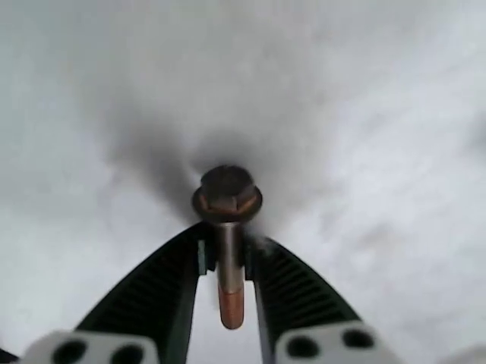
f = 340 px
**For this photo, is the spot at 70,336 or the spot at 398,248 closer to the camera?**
spot at 70,336

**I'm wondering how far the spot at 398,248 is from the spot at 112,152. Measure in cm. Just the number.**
11.2

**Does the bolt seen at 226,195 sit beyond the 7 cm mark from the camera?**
Yes

